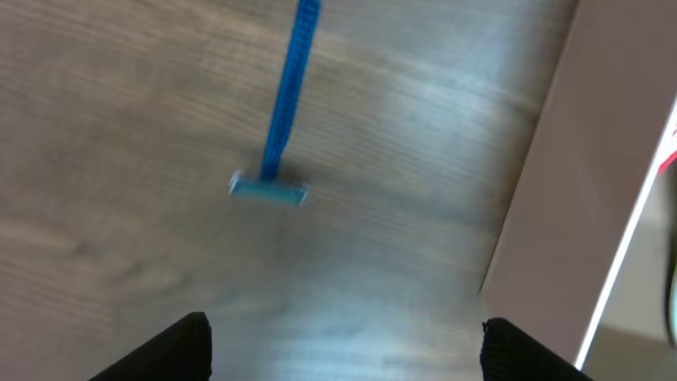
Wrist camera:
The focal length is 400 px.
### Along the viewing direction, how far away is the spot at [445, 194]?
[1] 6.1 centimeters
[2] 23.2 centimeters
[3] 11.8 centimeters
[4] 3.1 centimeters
2

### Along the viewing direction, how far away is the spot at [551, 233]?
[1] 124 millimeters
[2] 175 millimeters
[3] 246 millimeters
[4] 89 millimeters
2

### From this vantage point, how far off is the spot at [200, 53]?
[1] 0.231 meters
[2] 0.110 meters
1

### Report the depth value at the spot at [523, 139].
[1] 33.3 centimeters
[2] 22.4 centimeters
2

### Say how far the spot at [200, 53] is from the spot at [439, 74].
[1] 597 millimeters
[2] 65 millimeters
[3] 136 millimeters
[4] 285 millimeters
3

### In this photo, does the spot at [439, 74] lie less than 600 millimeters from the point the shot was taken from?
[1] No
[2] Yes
2

